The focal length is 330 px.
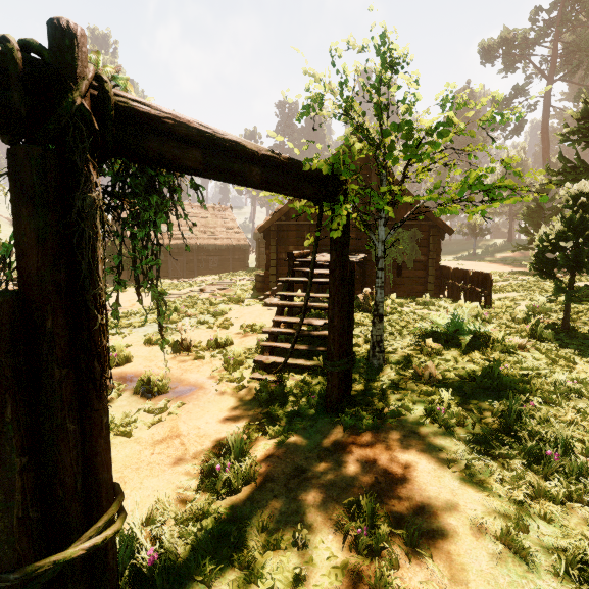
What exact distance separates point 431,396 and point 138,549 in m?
3.81

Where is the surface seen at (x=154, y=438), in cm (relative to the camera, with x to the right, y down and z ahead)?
(-194, 199, 459)

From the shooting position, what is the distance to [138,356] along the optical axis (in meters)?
7.56

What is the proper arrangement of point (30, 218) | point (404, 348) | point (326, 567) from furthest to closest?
point (404, 348) → point (326, 567) → point (30, 218)

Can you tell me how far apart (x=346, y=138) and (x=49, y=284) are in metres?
6.37

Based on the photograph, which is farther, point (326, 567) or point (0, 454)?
point (326, 567)

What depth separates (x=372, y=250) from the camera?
52.3 ft

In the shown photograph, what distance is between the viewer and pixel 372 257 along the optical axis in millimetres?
15959

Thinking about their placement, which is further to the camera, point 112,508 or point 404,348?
point 404,348

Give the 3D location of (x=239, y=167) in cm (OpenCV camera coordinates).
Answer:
(-49, -114, 289)

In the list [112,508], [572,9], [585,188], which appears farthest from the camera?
[572,9]

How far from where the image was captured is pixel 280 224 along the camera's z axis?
644 inches

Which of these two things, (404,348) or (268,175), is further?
(404,348)

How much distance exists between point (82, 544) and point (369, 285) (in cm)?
1533

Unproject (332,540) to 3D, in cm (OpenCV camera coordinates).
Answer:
(32, 208, 286)

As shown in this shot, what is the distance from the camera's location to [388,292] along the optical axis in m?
16.1

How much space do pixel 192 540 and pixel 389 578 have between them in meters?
1.64

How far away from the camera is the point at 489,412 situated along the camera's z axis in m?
4.55

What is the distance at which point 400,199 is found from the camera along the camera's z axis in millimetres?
5058

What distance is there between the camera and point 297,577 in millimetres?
2591

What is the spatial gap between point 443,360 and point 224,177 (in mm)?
5169

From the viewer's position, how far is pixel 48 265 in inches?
65.8

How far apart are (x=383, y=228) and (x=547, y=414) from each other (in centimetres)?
345
